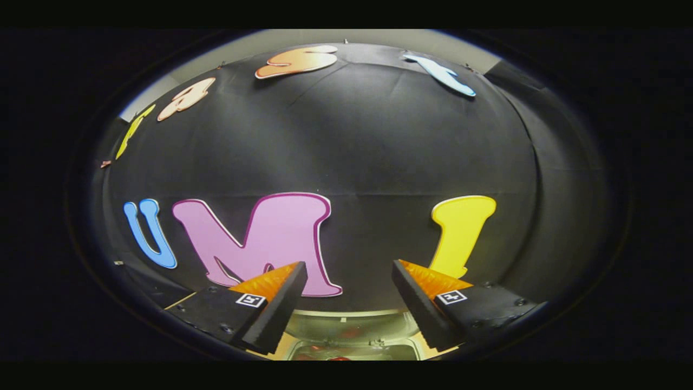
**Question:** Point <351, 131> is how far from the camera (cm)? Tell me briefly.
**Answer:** Judging by eye, point <351, 131> is 21.5 cm from the camera.

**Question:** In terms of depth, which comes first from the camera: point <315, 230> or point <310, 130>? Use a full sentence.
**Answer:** Of the two, point <315, 230> and point <310, 130>, the one nearest the camera is point <310, 130>.

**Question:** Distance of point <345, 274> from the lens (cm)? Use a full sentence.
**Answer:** Relative to the camera, point <345, 274> sits at a depth of 27.6 cm.

